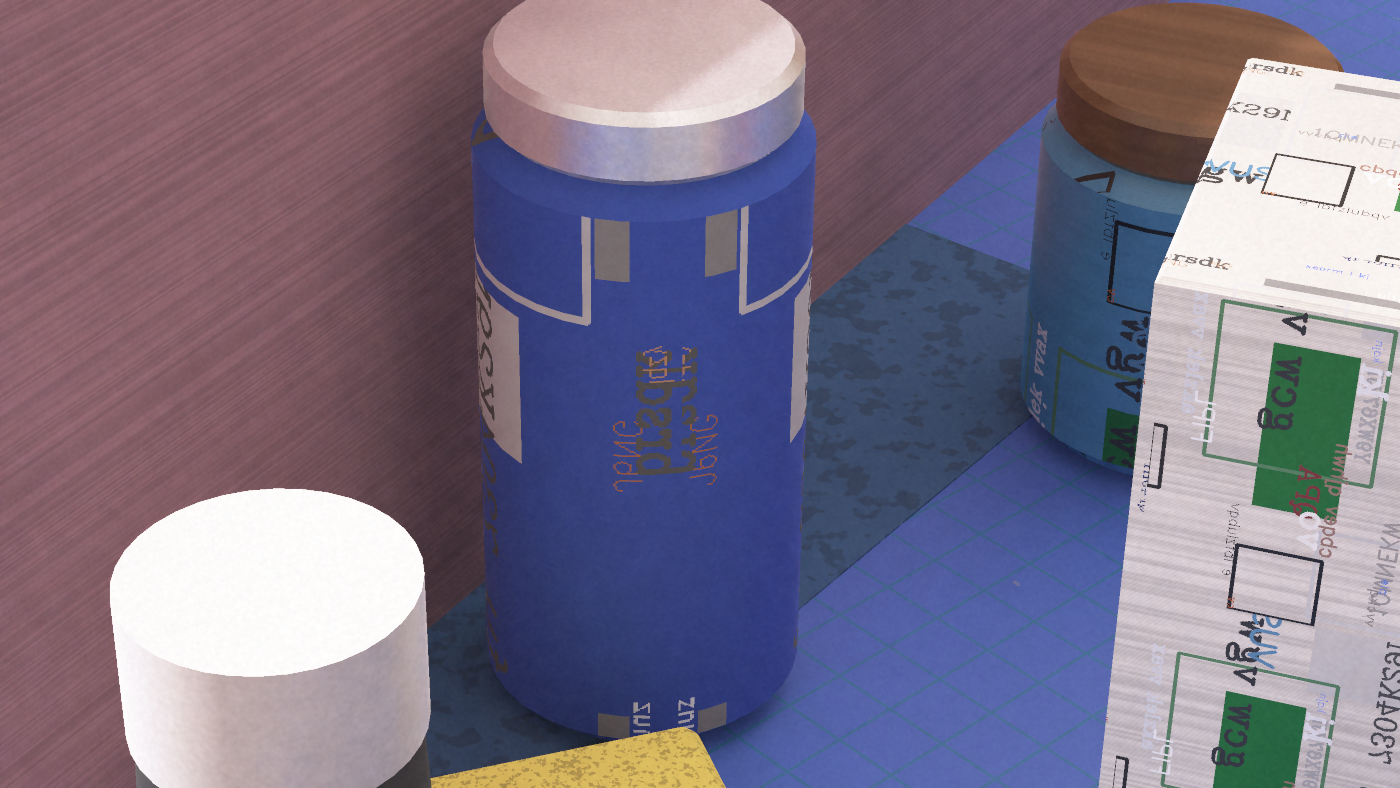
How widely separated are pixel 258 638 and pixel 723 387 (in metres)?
0.298

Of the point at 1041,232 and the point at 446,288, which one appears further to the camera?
the point at 1041,232

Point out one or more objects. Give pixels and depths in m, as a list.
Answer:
- jar (643,356): 0.571 m

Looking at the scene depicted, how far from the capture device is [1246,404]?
39.5cm

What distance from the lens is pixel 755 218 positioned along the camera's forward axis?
56.4cm

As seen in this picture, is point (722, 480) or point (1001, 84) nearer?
point (722, 480)

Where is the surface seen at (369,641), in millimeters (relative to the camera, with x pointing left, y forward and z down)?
(31, 286, 23)

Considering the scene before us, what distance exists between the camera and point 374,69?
57.9cm

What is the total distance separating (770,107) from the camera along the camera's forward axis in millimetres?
558

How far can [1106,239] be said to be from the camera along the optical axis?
2.226 feet

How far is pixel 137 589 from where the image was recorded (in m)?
0.292

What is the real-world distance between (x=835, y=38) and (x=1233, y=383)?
35.8cm

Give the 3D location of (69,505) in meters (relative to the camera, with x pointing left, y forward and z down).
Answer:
(0.111, 0.541, 0.020)

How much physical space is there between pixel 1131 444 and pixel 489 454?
16.9cm

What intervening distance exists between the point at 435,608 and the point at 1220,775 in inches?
10.53

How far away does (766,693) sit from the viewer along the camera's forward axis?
2.073 feet

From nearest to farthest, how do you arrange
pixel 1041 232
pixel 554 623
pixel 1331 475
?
1. pixel 1331 475
2. pixel 554 623
3. pixel 1041 232

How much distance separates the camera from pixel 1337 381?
15.31 inches
